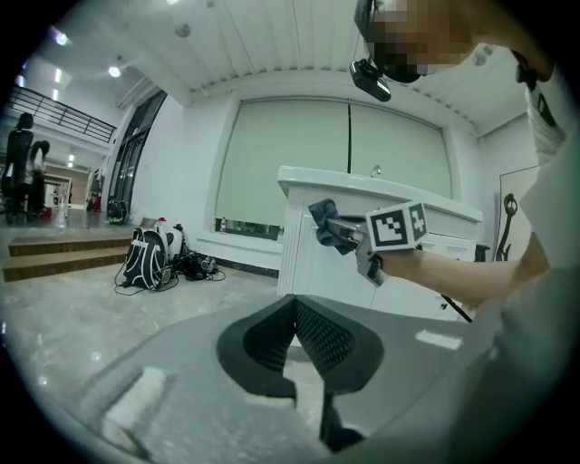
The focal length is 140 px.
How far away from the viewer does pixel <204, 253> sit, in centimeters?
155.5 centimeters
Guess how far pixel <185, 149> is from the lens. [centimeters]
161.4 centimeters
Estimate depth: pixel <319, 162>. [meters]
1.548 meters
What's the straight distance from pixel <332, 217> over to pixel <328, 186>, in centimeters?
13.0 centimeters
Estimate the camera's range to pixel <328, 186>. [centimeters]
38.0 centimeters
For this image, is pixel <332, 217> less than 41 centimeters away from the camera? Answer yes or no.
Yes
